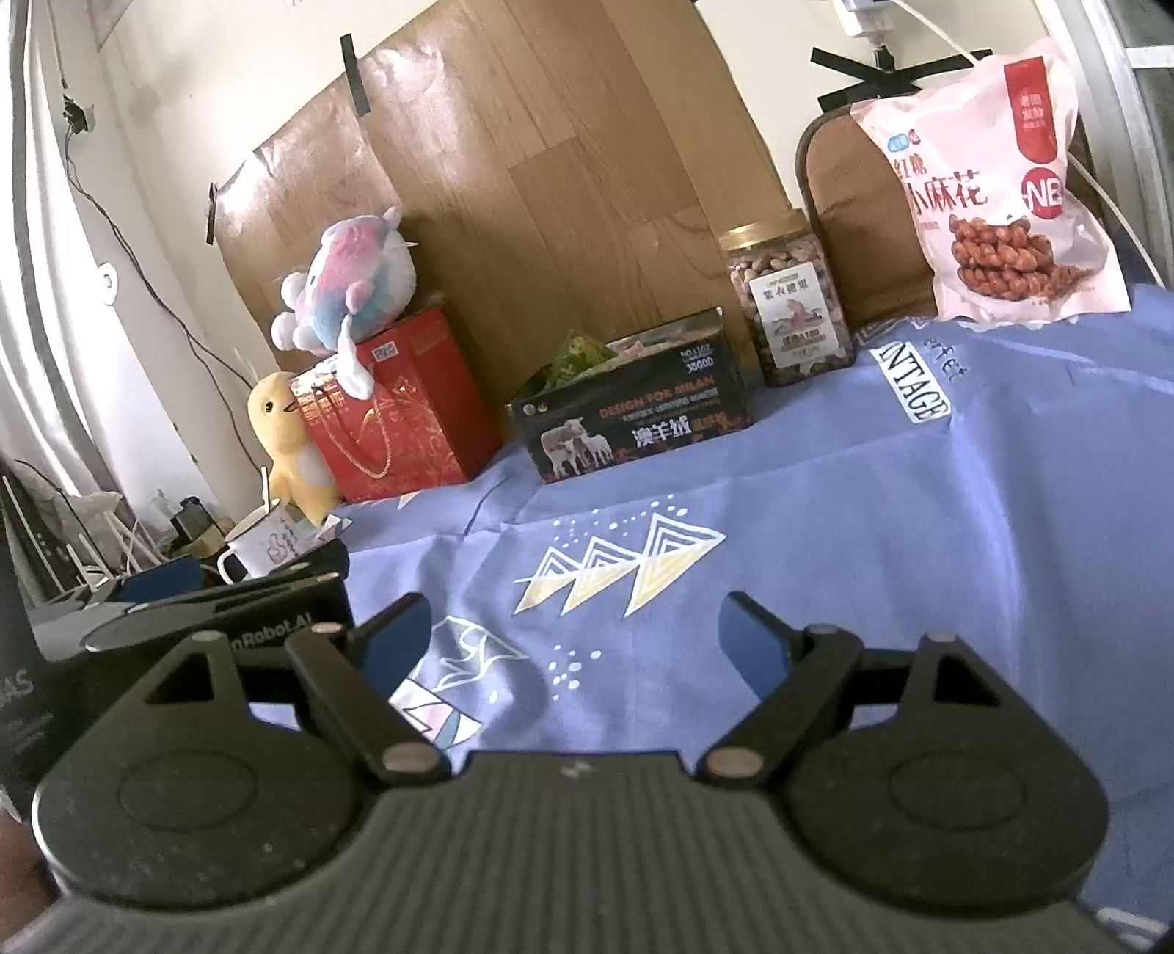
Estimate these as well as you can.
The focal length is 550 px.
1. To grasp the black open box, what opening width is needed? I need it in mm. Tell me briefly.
The black open box: about 88 millimetres.
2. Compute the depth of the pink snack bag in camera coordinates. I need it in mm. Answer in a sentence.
I'd say 298 millimetres.
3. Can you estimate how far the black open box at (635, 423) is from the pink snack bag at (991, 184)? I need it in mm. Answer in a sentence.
The distance is about 379 millimetres.
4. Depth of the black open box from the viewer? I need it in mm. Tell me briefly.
Roughly 459 millimetres from the viewpoint.
